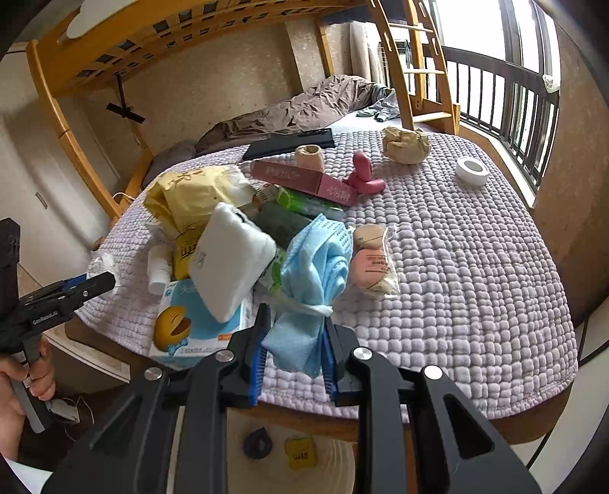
Which is further into the scene, the crumpled brown paper ball at x=405, y=146 or the bun packet at x=373, y=262? Use a full sentence.
=> Of the crumpled brown paper ball at x=405, y=146 and the bun packet at x=373, y=262, the one with the larger depth is the crumpled brown paper ball.
distance camera the pink box at x=305, y=181
I need it in centimeters. Use a full sentence.
=> The pink box at x=305, y=181 sits 19.7 cm from the camera.
Please tell me the depth of the yellow packet at x=301, y=452 as seen from the camera. I need it in centimeters. Use a full sentence.
=> Along the camera's viewing axis, the yellow packet at x=301, y=452 is 34.2 cm out.
Can you tell me whether the white tape roll at x=472, y=171 or the bunched blue face mask at x=316, y=266 is closer to the camera? Use a full sentence.
=> Comparing how far the white tape roll at x=472, y=171 and the bunched blue face mask at x=316, y=266 are from the camera, the nearer is the bunched blue face mask.
Who is nearer to the camera, pixel x=100, y=290 or pixel x=189, y=92? Use a full sentence.
=> Out of pixel x=100, y=290 and pixel x=189, y=92, closest to the camera is pixel x=100, y=290.
